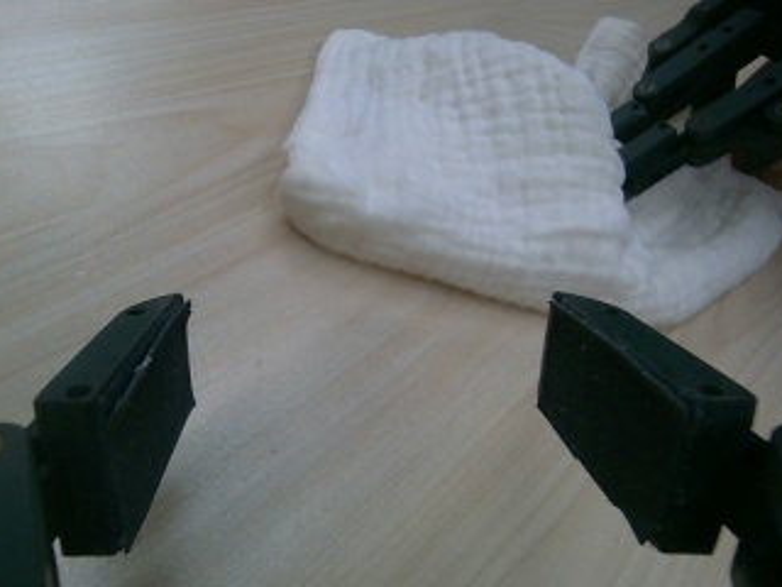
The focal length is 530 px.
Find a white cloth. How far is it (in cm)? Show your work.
Position in the image: (480, 184)
Endpoints: (525, 307), (556, 57)
Size in pixels = √((556 - 525)² + (307 - 57)²) = 252 px
Real size ≈ 8.6 cm
Depth = focal length × real size / size in pixels = 530 × 8.6 / 252 = 18.1 cm
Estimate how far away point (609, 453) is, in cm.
8.1
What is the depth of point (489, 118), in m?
0.18
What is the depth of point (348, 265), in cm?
17.1
